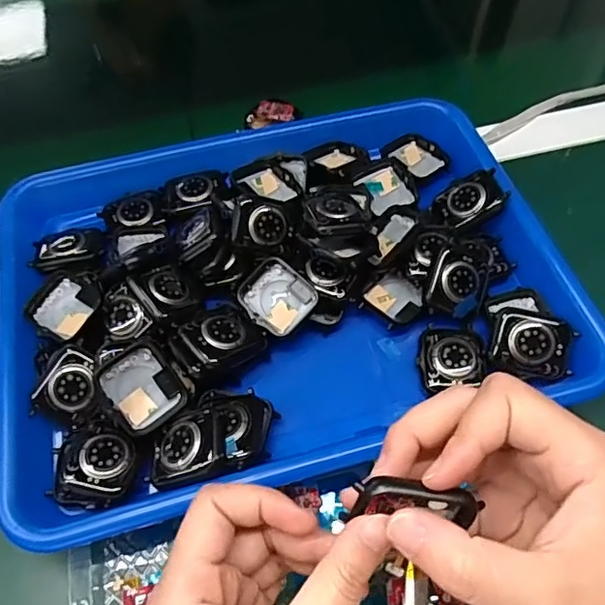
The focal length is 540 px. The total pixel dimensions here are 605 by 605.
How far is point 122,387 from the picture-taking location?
276 millimetres

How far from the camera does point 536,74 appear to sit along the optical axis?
6.225ft

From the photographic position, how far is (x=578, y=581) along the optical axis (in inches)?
6.69

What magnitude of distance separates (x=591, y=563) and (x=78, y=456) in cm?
22.5

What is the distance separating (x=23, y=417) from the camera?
27.9 cm

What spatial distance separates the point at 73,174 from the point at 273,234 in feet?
0.53

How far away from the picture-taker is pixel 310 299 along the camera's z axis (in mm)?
314

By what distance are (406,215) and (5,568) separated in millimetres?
310

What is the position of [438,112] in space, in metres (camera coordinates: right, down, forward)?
(0.100, -0.138, 0.404)

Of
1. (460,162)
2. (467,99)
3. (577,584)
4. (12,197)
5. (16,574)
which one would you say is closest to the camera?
(577,584)

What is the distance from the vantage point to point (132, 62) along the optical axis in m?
1.13

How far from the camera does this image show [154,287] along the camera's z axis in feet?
1.00

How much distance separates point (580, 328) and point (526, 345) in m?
0.03

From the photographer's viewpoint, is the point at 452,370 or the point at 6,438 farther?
the point at 452,370

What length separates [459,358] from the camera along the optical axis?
0.997 feet

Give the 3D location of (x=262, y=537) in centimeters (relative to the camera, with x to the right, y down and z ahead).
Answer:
(-1.6, 9.2, 20.8)

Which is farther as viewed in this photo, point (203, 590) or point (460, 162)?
point (460, 162)

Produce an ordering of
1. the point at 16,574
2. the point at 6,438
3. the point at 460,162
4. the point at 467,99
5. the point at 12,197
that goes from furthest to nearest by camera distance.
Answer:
the point at 467,99
the point at 460,162
the point at 12,197
the point at 16,574
the point at 6,438

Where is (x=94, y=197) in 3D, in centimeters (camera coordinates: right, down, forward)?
(-15.2, -7.6, 39.6)

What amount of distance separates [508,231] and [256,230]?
16.1cm

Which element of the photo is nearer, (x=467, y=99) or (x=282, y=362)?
(x=282, y=362)

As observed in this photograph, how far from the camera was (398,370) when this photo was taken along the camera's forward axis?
316mm

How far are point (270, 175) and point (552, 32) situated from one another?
1791mm
